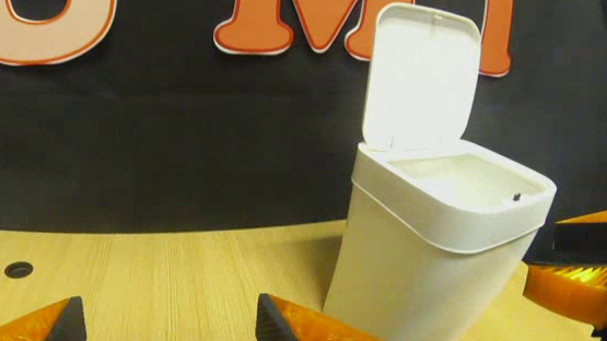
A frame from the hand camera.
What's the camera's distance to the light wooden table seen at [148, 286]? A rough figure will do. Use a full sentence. The distance from the camera to the light wooden table seen at [148, 286] comes out to 42 cm.
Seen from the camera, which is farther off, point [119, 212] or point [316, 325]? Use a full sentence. Comparing point [119, 212] with point [316, 325], the object at greater depth is point [119, 212].
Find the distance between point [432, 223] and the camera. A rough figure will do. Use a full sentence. As far as I can tell, point [432, 223] is 28 cm from the camera.
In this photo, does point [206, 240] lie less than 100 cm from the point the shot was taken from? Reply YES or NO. YES
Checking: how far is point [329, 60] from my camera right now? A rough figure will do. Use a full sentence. The depth of point [329, 60] is 54 cm.
